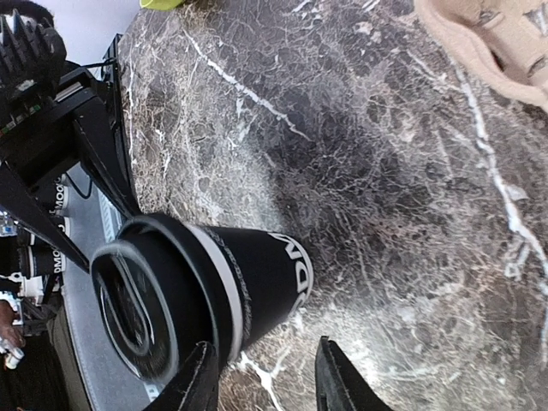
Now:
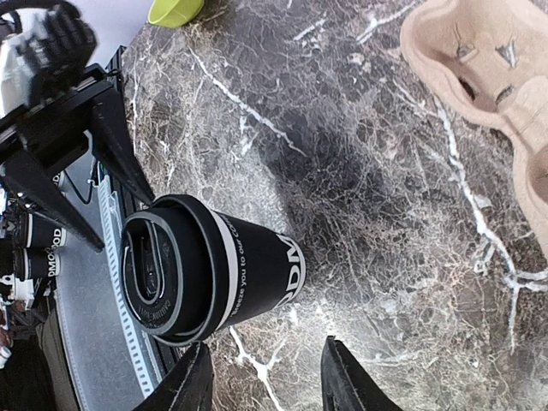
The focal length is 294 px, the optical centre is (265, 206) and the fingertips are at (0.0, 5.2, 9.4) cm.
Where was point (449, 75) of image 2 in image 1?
[475, 40]
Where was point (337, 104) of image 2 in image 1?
[344, 80]
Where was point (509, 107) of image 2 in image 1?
[546, 80]
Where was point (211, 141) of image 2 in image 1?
[207, 127]
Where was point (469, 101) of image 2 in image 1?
[500, 72]
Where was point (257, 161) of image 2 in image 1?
[255, 147]
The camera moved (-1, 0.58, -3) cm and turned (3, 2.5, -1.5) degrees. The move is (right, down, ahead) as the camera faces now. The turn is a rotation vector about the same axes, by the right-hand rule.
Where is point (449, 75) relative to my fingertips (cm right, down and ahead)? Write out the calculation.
Match in image 1: (475, 40)
Lens distortion: too large to triangulate
Depth by eye ~ 14.1 cm
Right of the camera ~ 11.0 cm
Down from the camera ~ -7.8 cm
From the fingertips = (right, down, depth) - fingertips = (11.0, -7.8, 14.1) - (0.0, 5.2, 9.4) = (11.0, -13.0, 4.7) cm
If I closed now, would that point be between the fingertips? no
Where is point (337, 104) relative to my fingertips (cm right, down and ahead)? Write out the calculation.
Match in image 1: (344, 80)
Lens distortion: too large to triangulate
Depth by eye ~ 23.1 cm
Right of the camera ~ 6.0 cm
Down from the camera ~ -8.5 cm
From the fingertips = (right, down, depth) - fingertips = (6.0, -8.5, 23.1) - (0.0, 5.2, 9.4) = (6.0, -13.7, 13.7) cm
If I closed now, would that point be between the fingertips? no
